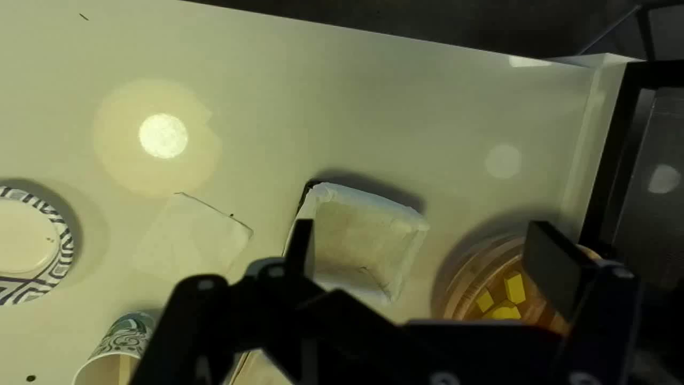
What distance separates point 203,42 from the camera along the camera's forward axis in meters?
0.498

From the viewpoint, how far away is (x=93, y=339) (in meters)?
0.560

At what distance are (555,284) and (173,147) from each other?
0.497 meters

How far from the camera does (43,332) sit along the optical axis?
1.765 ft

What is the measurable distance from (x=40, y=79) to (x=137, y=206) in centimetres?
18.3

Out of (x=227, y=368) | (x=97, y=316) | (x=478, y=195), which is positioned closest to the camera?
(x=227, y=368)

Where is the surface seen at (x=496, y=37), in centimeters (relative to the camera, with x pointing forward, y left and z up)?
(148.6, -57.7, 59.5)

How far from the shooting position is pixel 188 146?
526 mm

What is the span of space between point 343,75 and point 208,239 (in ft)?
1.005

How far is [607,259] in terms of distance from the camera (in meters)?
0.760

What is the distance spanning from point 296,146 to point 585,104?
51.5 centimetres

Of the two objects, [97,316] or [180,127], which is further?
[97,316]

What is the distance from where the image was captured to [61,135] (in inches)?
18.94

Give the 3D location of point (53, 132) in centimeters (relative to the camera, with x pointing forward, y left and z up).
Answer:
(47.8, 35.4, 7.6)

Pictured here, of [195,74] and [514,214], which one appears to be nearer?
[195,74]

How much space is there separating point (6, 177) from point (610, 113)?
3.050 feet

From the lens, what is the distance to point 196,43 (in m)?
0.496

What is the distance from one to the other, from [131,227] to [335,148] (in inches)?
11.92

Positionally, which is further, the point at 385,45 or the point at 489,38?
the point at 489,38

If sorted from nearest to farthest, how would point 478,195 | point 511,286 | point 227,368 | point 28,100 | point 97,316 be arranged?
point 227,368
point 28,100
point 97,316
point 478,195
point 511,286

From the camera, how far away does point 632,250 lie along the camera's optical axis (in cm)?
75.4

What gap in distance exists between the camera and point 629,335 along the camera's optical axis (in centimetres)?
8.3

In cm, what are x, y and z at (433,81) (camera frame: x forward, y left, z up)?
(59.9, -13.7, 17.2)
